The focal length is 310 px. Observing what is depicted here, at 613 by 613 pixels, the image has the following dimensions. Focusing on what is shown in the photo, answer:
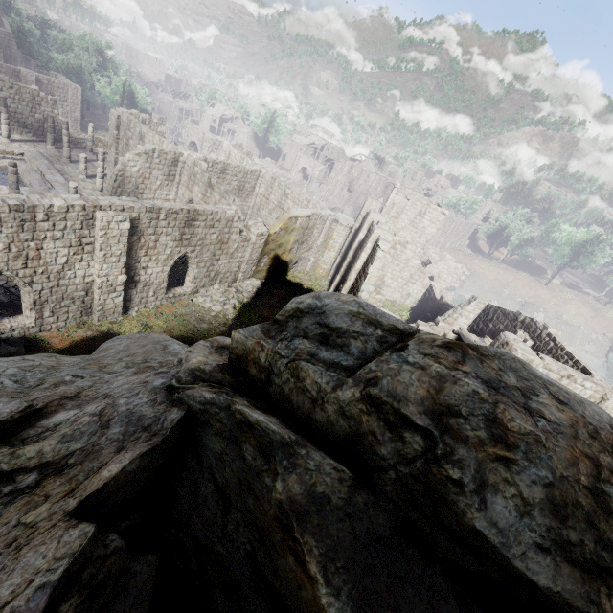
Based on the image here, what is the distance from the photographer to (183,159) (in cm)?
2466

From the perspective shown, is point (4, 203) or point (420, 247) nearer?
point (4, 203)

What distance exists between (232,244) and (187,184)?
8691 mm

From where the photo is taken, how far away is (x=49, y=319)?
48.0ft

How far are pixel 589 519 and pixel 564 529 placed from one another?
0.14 m

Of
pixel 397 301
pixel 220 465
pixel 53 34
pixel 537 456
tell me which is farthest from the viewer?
pixel 53 34

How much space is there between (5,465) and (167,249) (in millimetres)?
16869

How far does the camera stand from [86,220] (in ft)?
43.4

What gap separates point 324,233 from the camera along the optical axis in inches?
1162

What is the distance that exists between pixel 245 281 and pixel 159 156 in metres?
11.5

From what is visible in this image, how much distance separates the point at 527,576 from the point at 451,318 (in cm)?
2315

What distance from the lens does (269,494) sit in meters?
2.01

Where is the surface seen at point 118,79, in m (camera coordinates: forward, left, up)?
(46.69, 28.67, 34.50)

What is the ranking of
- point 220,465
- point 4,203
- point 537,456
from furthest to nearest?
point 4,203 > point 220,465 > point 537,456

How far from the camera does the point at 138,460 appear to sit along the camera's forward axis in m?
2.12

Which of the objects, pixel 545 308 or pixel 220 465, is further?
pixel 545 308

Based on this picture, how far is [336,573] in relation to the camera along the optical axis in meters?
1.79

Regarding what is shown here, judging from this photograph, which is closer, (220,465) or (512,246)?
(220,465)

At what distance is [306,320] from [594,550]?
2161 mm

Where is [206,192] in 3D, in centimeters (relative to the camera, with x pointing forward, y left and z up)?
(2427, 792, 899)

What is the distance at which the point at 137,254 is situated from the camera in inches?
632

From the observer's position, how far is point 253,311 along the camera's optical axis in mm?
22031

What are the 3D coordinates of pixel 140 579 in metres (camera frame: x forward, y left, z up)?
(1.88, 1.02, -1.68)
